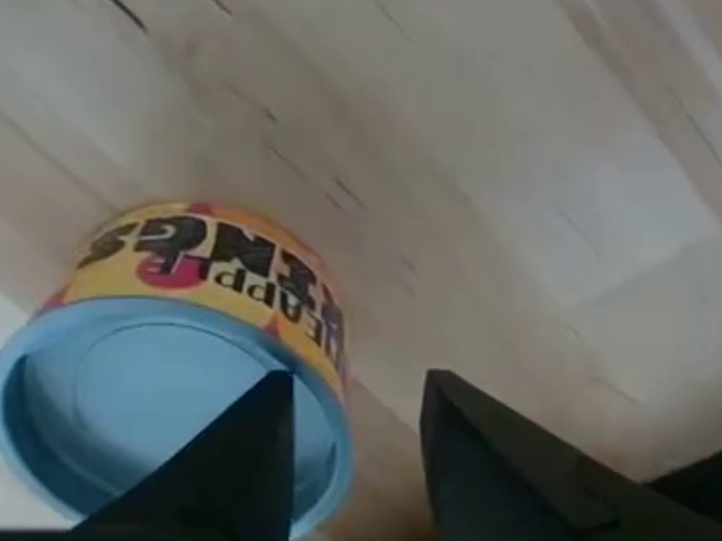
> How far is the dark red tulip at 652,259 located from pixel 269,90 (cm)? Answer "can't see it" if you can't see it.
can't see it
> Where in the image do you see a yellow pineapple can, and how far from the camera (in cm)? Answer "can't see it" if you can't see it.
169,377, 11.7 centimeters
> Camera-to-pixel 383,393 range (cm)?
15.2
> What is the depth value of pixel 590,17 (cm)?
10.9
